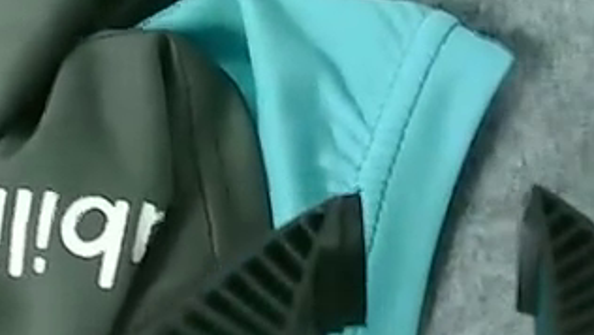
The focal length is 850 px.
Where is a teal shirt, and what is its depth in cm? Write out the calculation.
Pixel: (359, 110)
Edges: (272, 195), (500, 84)
Apparent size = √((500 − 272)² + (195 − 84)²) = 254 px
Actual size ≈ 6.5 cm
Distance from the camera = focal length × actual size ÷ apparent size = 850 × 6.5 ÷ 254 = 21.8 cm
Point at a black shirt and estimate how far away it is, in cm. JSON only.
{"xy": [2, 166], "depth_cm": 19.1}
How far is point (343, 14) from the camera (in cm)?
22.5
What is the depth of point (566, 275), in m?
0.11
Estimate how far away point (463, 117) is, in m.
0.22
